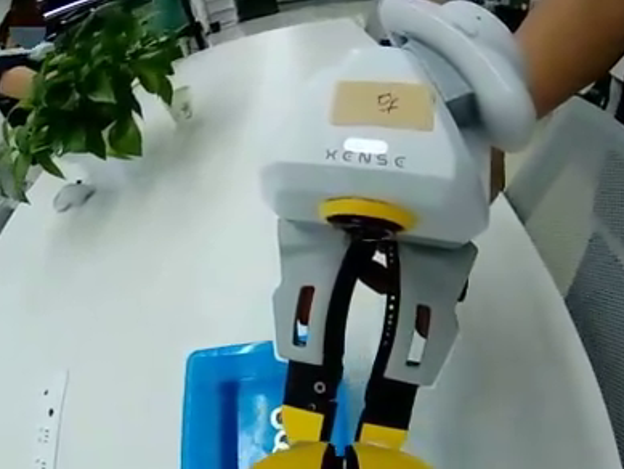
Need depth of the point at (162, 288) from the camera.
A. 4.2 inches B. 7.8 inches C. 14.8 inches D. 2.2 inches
C
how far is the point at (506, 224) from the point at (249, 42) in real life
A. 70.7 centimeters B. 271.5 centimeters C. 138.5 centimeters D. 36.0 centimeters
C
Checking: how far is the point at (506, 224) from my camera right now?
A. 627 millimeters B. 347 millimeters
B
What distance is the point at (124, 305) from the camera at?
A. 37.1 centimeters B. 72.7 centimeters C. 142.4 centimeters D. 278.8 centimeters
A
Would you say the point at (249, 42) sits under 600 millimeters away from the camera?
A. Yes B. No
B
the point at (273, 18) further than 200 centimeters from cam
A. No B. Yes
B
